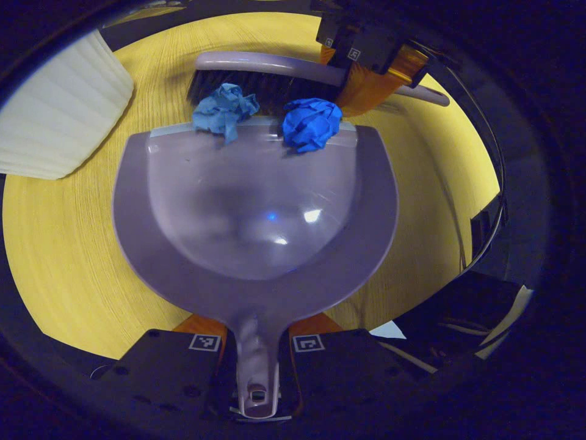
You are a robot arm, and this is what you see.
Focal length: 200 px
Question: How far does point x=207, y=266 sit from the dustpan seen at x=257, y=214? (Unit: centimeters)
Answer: I'd say 5.9 centimeters.

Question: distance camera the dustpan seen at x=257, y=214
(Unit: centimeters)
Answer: The dustpan seen at x=257, y=214 sits about 14.4 centimeters away.

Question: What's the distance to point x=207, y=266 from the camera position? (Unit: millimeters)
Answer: Somewhere near 130 millimeters.

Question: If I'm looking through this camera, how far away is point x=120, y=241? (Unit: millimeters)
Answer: Roughly 89 millimeters from the viewpoint.

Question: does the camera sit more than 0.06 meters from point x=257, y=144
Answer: Yes

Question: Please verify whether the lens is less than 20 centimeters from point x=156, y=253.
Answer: Yes

